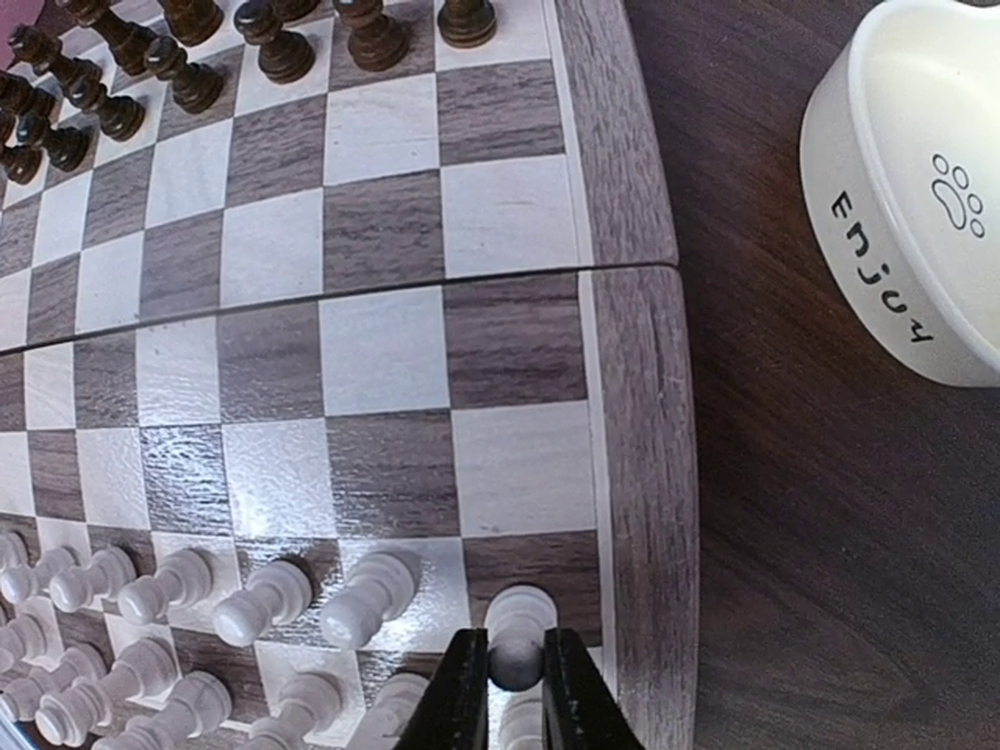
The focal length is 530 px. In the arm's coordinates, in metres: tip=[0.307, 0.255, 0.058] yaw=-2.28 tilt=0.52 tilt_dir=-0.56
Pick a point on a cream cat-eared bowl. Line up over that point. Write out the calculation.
Cream cat-eared bowl: at (900, 128)
Spot straight below the gripper: (516, 654)
Gap right in the picture ~ 0.124 m
Gap up in the picture ~ 0.133 m
Picture right, in the arm's axes = (cos(yaw), sin(yaw)) = (cos(-2.28), sin(-2.28)) = (-0.651, -0.759)
Picture up, in the arm's axes = (-sin(yaw), cos(yaw)) = (0.759, -0.651)
Move = gap right * picture right + gap up * picture up = 0.124 * (-0.651, -0.759) + 0.133 * (0.759, -0.651) = (0.020, -0.181) m
New position = tip + move = (0.307, 0.255) + (0.020, -0.181) = (0.327, 0.074) m
Distance to move = sqrt(0.020**2 + (-0.181)**2) = 0.182 m
Lined up already (within 0.02 m)? 0.182 >= 0.02, so no
